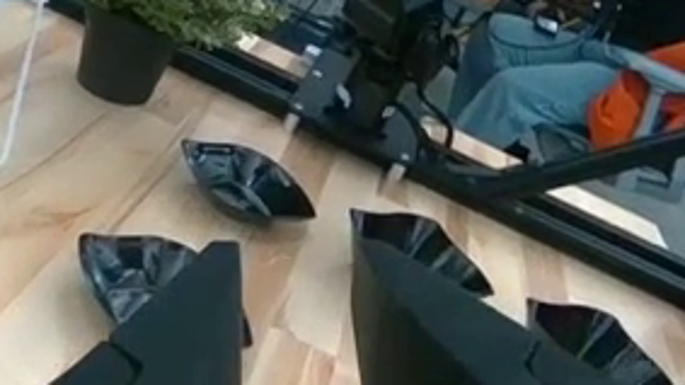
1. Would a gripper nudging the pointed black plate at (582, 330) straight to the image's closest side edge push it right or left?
right
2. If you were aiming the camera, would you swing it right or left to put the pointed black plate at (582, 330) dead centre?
right
